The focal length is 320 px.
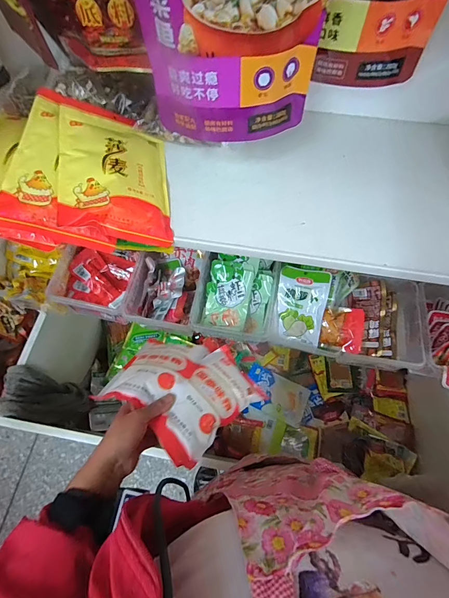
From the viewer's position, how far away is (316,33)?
0.34m

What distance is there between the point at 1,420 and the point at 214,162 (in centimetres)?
77.7

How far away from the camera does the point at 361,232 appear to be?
46.0 cm

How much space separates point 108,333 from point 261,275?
78.2cm

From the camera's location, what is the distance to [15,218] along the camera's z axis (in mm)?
396

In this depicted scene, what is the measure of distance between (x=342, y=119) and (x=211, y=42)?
29.8cm

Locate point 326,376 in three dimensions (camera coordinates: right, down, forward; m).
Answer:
(0.391, 0.299, 1.228)

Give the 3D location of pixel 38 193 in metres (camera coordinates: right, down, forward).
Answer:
(-0.239, -0.135, 0.410)

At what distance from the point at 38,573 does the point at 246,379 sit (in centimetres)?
32.6

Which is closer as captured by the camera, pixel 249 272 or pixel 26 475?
pixel 249 272

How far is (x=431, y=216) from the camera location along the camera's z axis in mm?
454

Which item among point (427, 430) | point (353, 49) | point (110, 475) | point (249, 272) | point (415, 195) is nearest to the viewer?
point (110, 475)

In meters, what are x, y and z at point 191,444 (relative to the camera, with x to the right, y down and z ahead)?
(-0.043, 0.188, 0.411)

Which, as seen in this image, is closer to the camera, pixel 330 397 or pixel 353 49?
pixel 353 49

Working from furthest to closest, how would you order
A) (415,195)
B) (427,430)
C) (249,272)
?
(427,430) > (249,272) > (415,195)

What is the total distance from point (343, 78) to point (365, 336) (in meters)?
0.47

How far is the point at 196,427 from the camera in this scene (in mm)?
423

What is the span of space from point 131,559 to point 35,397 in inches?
31.95

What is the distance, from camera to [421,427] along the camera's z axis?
3.562 feet

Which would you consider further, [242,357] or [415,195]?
[242,357]

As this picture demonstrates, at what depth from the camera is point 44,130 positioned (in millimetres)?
445

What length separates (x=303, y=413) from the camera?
1.17 m

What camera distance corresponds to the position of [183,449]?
41.3cm
